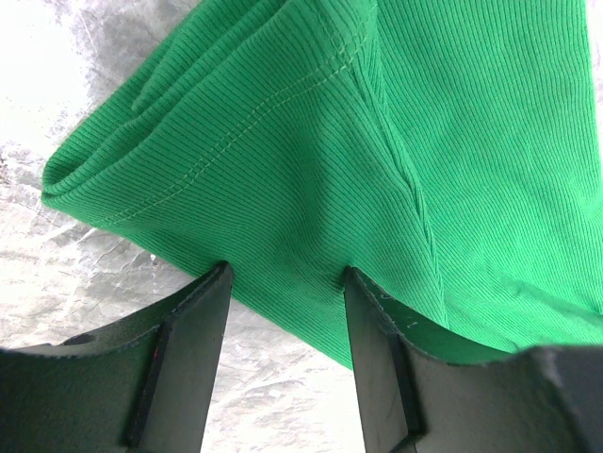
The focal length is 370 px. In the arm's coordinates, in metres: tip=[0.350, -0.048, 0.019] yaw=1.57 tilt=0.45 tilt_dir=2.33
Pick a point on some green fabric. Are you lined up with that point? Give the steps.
Green fabric: pixel (407, 141)
Where the gripper would land: (281, 264)
Gap right in the image ≈ 0.052 m
Gap up in the image ≈ 0.048 m
Image right, in the arm's axes = (cos(yaw), sin(yaw)) = (cos(1.57), sin(1.57)) = (0.001, 1.000)
Image up, in the arm's axes = (-sin(yaw), cos(yaw)) = (-1.000, 0.001)
Move = gap right * image right + gap up * image up = 0.052 * (0.001, 1.000) + 0.048 * (-1.000, 0.001) = (-0.048, 0.052) m
Goal = tip + move = (0.350, -0.048) + (-0.048, 0.052) = (0.302, 0.004) m
Length of the move = sqrt((-0.048)^2 + 0.052^2) = 0.071 m
Lined up (within 0.02 m)? 0.071 >= 0.02, so no
